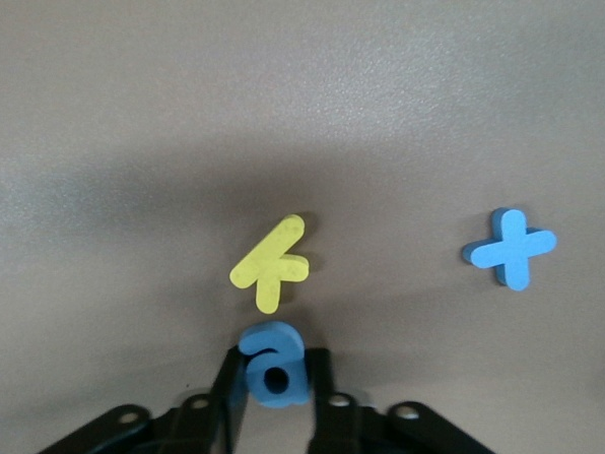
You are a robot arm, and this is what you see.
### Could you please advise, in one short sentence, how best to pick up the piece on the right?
Grip the blue plus gently by opposite sides of one arm and lift it straight up.

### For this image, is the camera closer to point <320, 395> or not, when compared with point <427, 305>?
yep

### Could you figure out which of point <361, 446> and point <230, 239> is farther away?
point <230, 239>

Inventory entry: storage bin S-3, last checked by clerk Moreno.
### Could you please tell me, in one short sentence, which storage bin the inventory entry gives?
The entry gives storage bin S-3.

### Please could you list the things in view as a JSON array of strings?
["yellow 4-shaped piece", "blue plus", "blue piece with a round hole", "black gripper fingers", "grey surface"]

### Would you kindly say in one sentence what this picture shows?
Two black gripper fingers are at a blue piece with a round hole, with a yellow 4-shaped piece just beyond it and a blue plus to the right, all on a plain grey surface.

